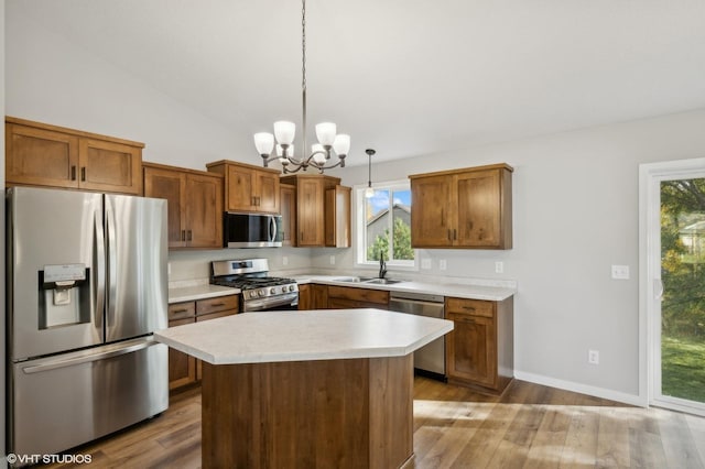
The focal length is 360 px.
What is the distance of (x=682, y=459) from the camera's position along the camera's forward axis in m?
2.32

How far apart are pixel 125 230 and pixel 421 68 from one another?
104 inches

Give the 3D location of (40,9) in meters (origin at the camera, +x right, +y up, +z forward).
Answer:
(-2.53, 1.82, 2.93)

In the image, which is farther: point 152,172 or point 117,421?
point 152,172

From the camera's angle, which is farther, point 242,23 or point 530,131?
point 530,131

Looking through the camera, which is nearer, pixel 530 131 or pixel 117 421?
pixel 117 421

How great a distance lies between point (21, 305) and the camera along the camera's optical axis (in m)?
2.21

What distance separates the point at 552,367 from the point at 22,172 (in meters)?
4.60

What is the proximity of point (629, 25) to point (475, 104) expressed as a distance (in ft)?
3.98

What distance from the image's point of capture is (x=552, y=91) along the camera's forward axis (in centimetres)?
297

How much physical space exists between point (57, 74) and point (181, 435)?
319 centimetres

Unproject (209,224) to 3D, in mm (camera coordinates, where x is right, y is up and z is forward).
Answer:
(-1515, 111, 3842)

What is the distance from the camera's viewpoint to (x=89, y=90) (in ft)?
10.9

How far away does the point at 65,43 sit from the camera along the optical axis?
3199 millimetres

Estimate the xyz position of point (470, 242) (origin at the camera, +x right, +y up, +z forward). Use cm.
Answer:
(121, -8, 370)

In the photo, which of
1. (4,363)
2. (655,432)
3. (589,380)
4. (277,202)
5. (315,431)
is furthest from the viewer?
(277,202)

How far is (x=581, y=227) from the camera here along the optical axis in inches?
132

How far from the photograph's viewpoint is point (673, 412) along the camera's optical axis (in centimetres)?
295

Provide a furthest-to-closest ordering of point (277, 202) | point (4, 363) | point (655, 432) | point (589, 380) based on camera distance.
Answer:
point (277, 202)
point (589, 380)
point (655, 432)
point (4, 363)

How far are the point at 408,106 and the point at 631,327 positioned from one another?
281 cm

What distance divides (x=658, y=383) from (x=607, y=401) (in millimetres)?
422

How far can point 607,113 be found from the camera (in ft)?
10.1

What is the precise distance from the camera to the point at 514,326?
371 cm
